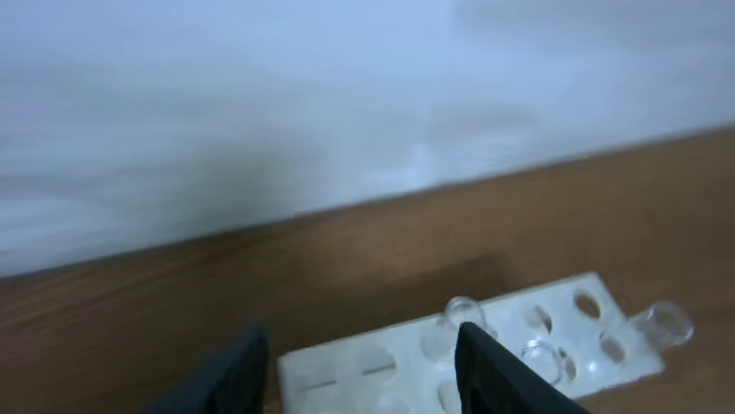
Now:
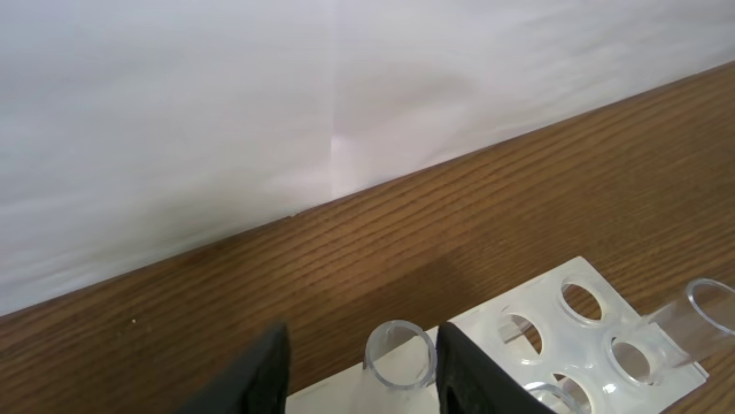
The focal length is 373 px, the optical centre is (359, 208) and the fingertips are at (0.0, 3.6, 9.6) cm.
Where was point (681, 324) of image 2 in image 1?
[646, 328]
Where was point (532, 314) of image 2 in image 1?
[549, 308]
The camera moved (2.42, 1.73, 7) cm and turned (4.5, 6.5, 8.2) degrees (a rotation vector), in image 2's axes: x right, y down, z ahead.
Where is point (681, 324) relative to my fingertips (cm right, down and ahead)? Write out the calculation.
Match in image 1: (646, 328)
Lens distortion: small
Corrected for the turn = (646, 328) rotated by (-4.5, -6.5, -8.2) degrees = (604, 313)
Parallax in x = 604 - 681 = -77 px
Pixels from centre = 604 - 359 = 245 px
Depth = (focal length * move right - pixels from centre * move ahead) / parallax = (373 * 2.42 - 245 * 7) / (-77) = (902.66 - 1715) / (-77) = -812.34 / (-77) = 10.5 cm
Right of the camera ~ 9.2 cm
Down from the camera ~ 3.4 cm
Offset = (right, down, depth) - fingertips = (9.2, 3.4, 10.5) - (0.0, 3.6, 9.6) = (9.2, -0.2, 0.9) cm
If I closed now, would that point be between the fingertips? no
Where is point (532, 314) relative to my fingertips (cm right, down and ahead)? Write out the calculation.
Match in image 1: (549, 308)
Lens distortion: small, but the shift is too small to rely on once the turn is undone
Depth ~ 13.2 cm
Right of the camera = (x - centre x) * depth / focal length = (532 - 359) * 13.2 / 373 = 6.1 cm
Down from the camera = (y - centre y) * depth / focal length = (314 - 208) * 13.2 / 373 = 3.8 cm
Offset = (right, down, depth) - fingertips = (6.1, 3.8, 13.2) - (0.0, 3.6, 9.6) = (6.1, 0.2, 3.6) cm
If I closed now, would that point be between the fingertips? no
